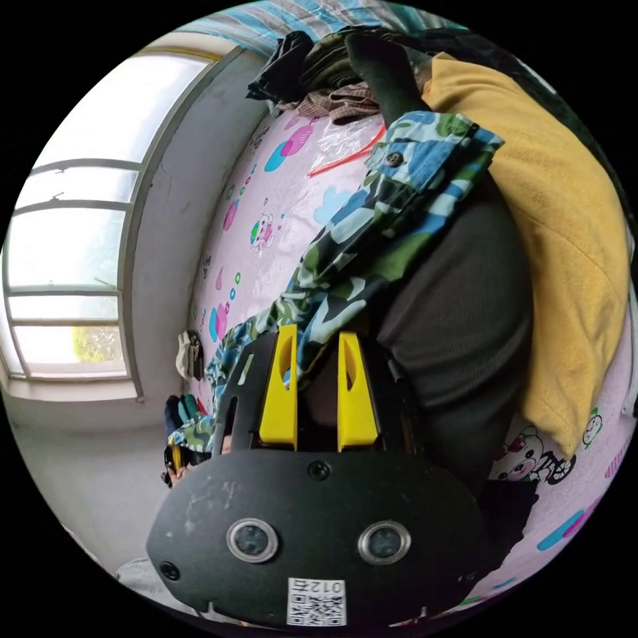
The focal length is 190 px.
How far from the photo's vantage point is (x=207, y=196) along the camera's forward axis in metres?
0.916

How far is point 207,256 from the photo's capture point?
1.035 metres

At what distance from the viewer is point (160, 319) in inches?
46.45

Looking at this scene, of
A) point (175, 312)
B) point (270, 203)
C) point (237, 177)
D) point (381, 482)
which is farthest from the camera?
point (175, 312)

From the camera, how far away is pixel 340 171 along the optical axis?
37.3 cm

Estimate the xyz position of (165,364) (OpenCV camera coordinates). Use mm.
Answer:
(-1453, 383, 1421)

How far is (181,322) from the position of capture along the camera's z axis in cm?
132.8

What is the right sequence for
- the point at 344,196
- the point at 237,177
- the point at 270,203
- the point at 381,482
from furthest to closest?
the point at 237,177
the point at 270,203
the point at 344,196
the point at 381,482

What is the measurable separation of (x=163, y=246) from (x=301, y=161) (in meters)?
1.059

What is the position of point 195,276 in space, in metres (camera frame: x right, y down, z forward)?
(-0.912, -0.358, 1.205)

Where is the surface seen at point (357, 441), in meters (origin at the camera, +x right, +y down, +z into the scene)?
(0.014, 0.041, 0.058)

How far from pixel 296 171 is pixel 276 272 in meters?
0.357

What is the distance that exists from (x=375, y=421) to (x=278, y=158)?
87.1 cm

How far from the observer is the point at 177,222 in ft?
2.929

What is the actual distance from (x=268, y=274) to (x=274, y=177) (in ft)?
1.338

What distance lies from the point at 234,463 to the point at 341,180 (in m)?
0.518

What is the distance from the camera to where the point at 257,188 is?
25.39 inches

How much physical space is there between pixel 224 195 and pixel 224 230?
337 mm

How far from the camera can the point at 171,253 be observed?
983 mm

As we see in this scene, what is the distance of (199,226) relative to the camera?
1005 millimetres

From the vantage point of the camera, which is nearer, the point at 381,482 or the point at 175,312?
the point at 381,482

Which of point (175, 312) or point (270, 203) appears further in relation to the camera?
point (175, 312)

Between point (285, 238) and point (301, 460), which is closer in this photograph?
point (301, 460)
